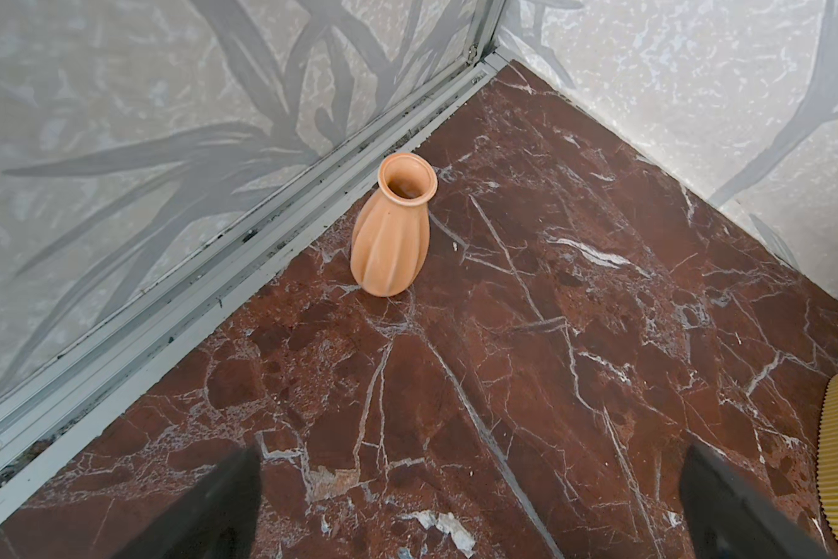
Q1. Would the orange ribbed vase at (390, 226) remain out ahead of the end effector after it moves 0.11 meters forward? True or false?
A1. true

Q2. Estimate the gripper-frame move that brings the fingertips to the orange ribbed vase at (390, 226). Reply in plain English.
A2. The TCP reaches the orange ribbed vase at (390, 226) after a tool-frame translation of 49 millimeters to the left, 36 millimeters down and 194 millimeters forward.

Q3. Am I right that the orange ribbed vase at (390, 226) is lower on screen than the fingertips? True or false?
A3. False.

